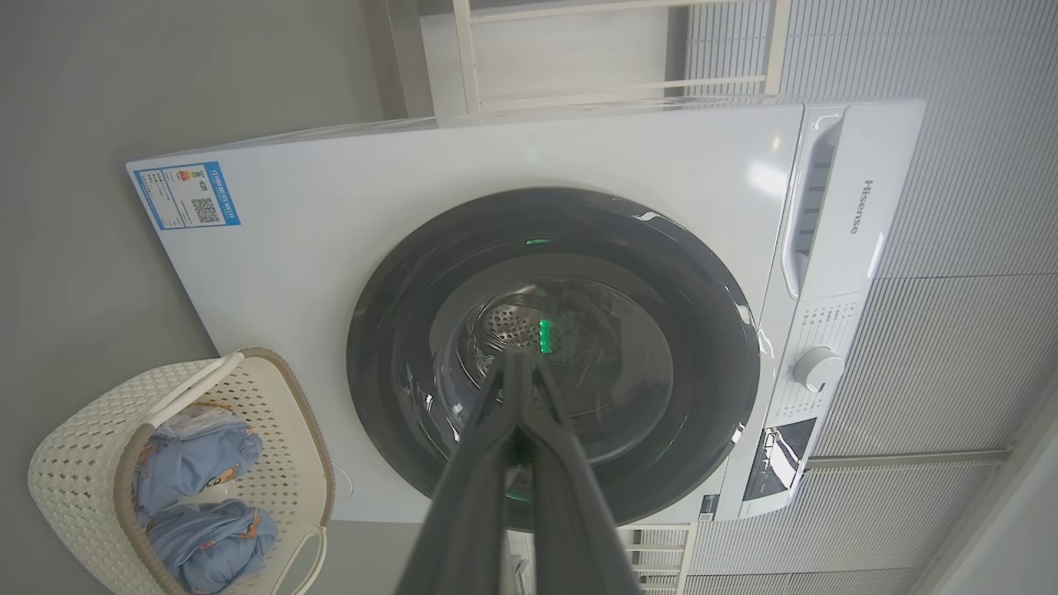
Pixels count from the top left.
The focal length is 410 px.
To grasp the round white dial seen at <817, 367>, the gripper must open about 5.3 cm.
In camera coordinates, the round white dial seen at <817, 367> has a depth of 49.1 cm.
